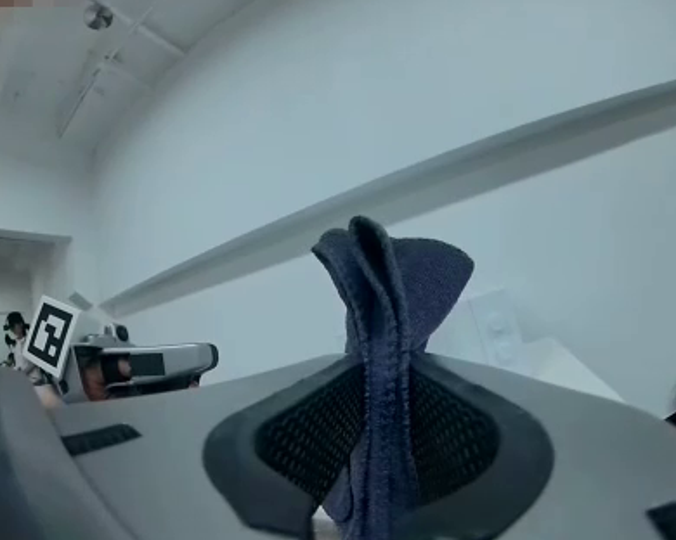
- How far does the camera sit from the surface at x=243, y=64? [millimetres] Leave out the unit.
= 1217
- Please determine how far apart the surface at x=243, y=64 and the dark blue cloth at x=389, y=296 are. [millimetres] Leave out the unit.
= 1717
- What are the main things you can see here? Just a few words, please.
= Gripper jaws, a cloth, another gripper-like device, white walls
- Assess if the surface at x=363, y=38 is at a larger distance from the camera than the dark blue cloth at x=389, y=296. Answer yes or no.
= Yes.
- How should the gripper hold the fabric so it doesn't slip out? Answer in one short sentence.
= Keep the jaws firmly closed on the folded fabric and move it smoothly.
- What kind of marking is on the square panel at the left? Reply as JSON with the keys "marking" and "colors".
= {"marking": "square fiducial-style code", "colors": ["black", "white"]}
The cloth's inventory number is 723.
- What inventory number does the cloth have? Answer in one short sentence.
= The cloth's inventory number is 723.
